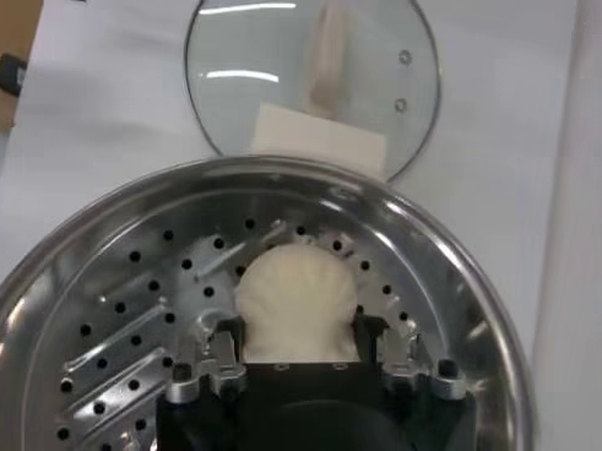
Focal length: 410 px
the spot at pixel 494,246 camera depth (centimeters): 47
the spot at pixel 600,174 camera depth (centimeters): 45
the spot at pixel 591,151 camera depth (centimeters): 47
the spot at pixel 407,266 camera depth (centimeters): 28
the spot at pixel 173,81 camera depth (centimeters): 42
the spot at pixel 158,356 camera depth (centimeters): 25
